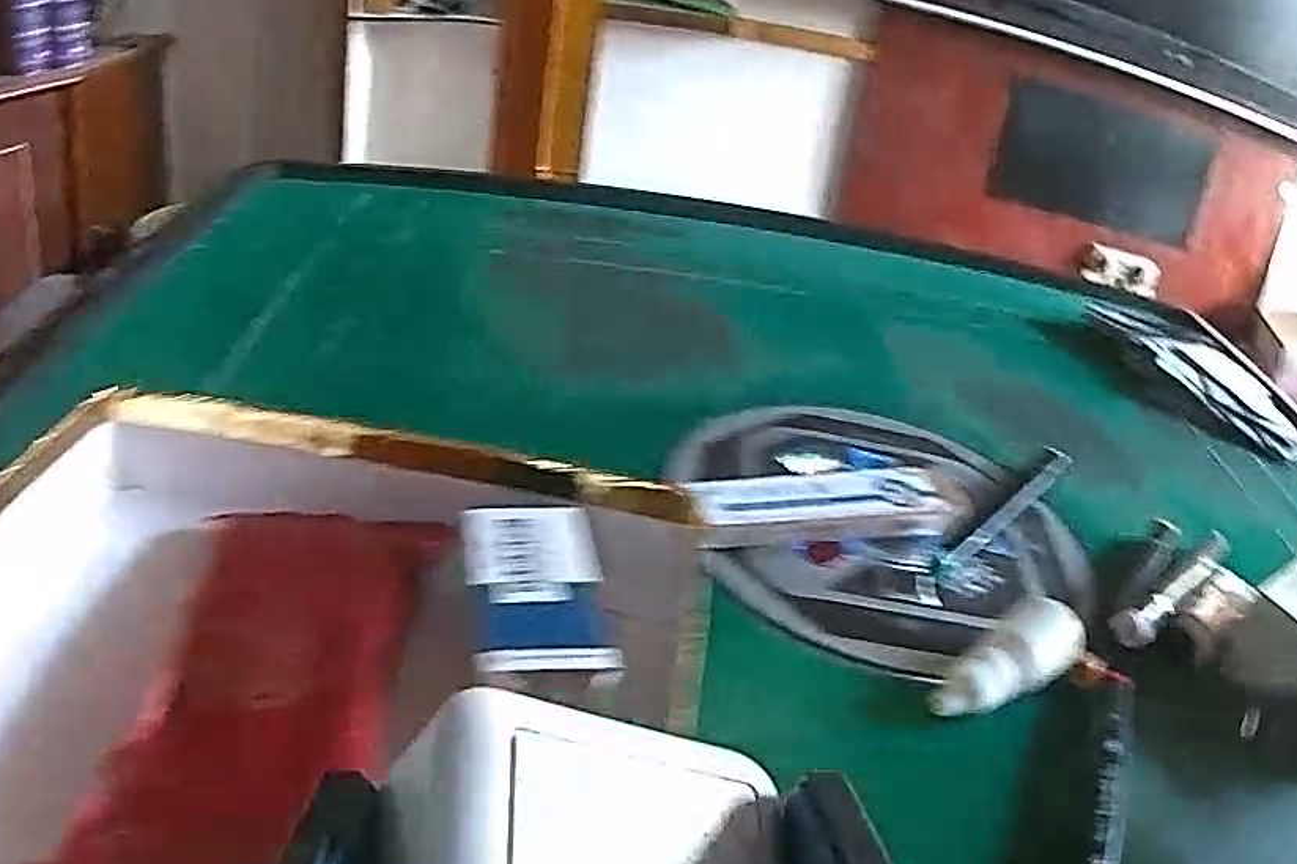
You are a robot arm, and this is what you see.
For the red packet, the stationary target, which direction must the blue-and-white carton at (537, 587) be moved horizontally in the image?
Answer:
left
Is the 49 mm finger gap wide enough to fit the blue-and-white carton at (537, 587)?
Answer:
yep
